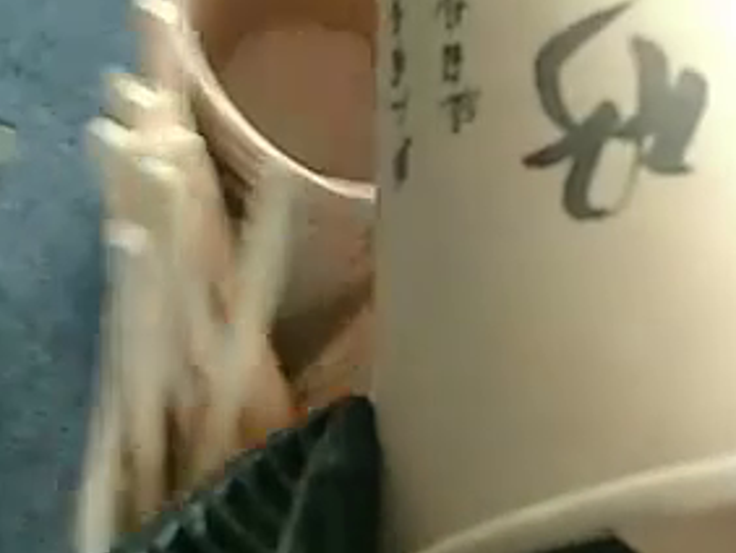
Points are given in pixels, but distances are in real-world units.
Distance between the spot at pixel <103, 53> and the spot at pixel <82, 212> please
I'd say 0.054 meters.
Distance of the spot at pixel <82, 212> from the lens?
Close to 0.365 meters.
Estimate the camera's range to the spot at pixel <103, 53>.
Looks like 0.381 meters.
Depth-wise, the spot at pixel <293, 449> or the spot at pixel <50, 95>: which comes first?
Looks like the spot at pixel <293, 449>.
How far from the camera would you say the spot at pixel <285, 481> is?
It's 0.115 meters away.
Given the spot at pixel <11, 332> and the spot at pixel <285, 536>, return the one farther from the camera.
the spot at pixel <11, 332>
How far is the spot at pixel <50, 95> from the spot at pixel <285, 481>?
Roughly 0.285 meters in a straight line.
